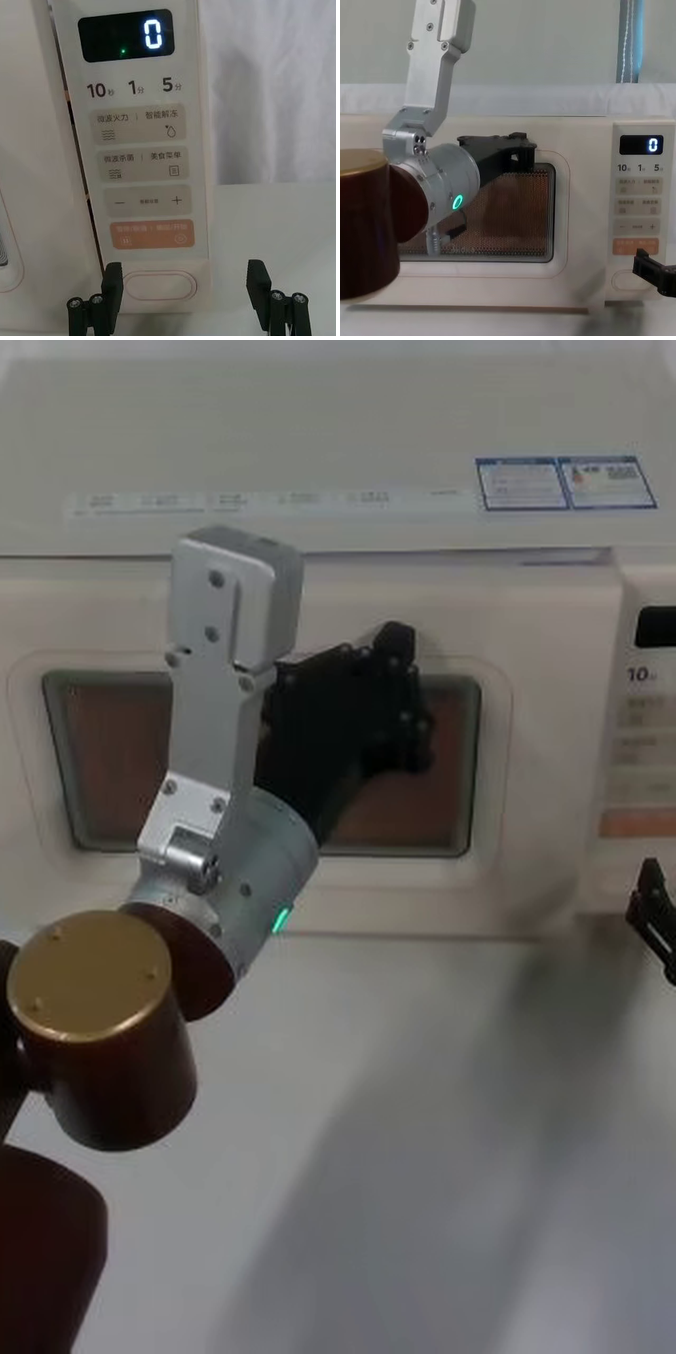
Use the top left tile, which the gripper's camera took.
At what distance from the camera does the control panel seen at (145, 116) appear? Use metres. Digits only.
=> 0.191
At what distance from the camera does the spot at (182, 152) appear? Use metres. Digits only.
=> 0.198
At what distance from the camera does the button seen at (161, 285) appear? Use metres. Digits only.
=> 0.240
